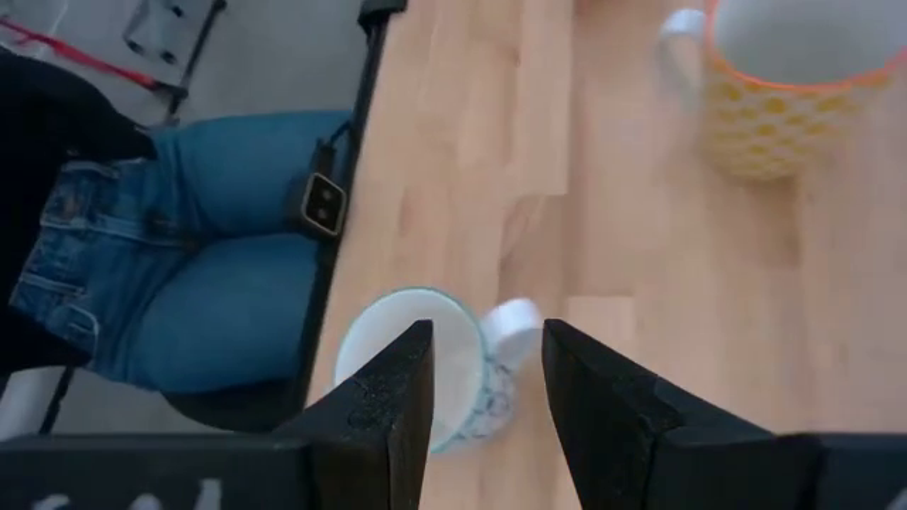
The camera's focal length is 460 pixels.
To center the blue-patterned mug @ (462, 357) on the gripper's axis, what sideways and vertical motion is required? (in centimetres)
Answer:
0.5 to the left / 6.4 down
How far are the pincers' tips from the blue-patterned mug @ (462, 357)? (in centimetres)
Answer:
11.0
